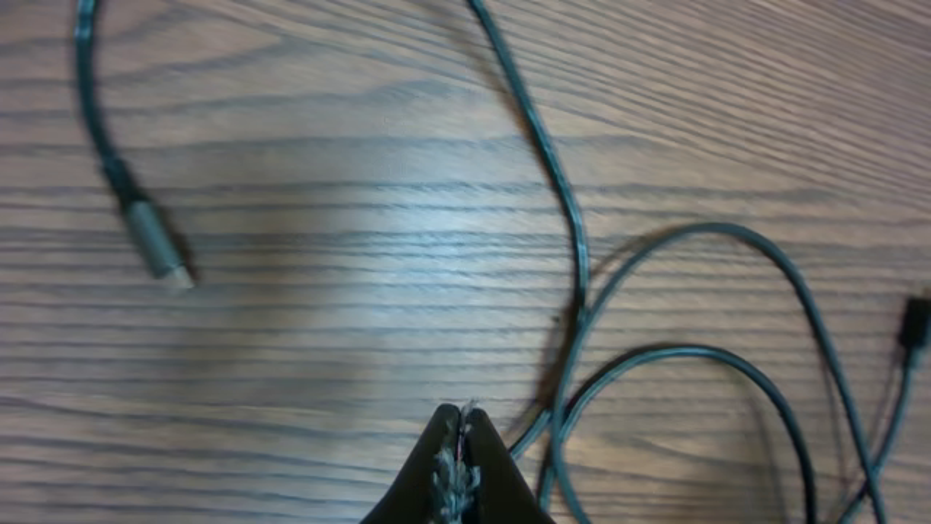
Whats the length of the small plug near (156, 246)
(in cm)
2.9 centimetres

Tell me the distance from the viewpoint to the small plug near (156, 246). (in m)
0.135 metres

